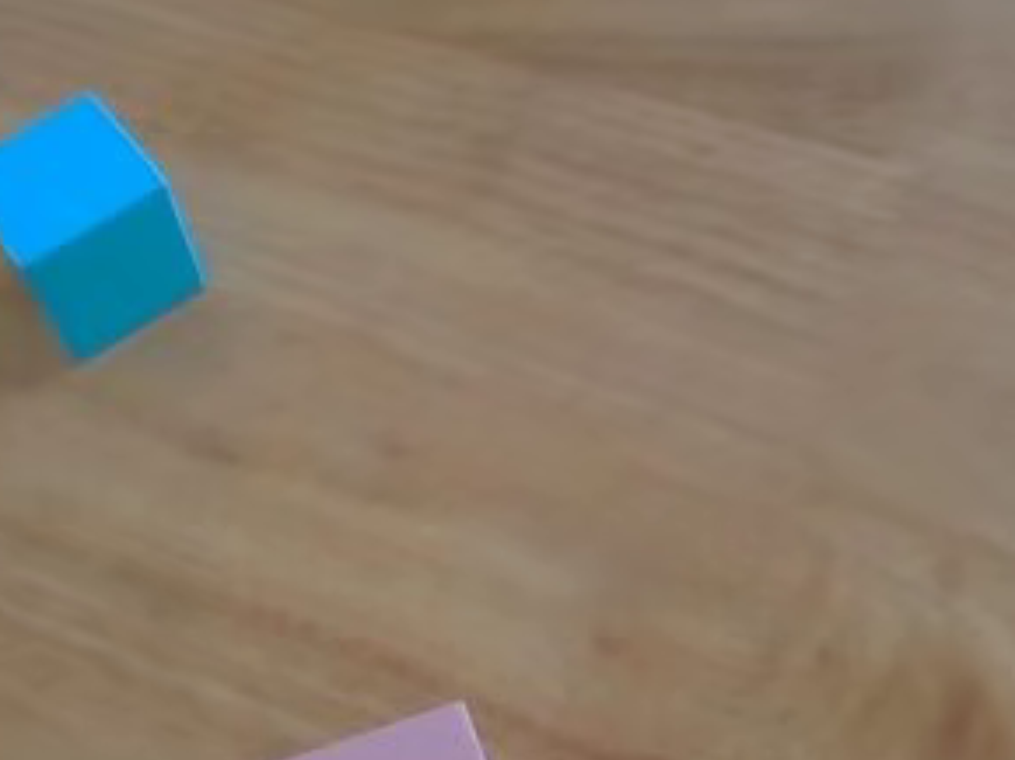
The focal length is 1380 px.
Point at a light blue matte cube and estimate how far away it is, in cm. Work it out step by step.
Pixel: (68, 190)
Endpoints: (25, 129), (153, 321)
Size in pixels = √((153 − 25)² + (321 − 129)²) = 231 px
Real size ≈ 4.2 cm
Depth = focal length × real size ÷ size in pixels = 1380 × 4.2 ÷ 231 = 25.1 cm
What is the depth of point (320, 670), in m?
0.226
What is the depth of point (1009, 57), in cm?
27.9
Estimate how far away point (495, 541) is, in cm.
23.5
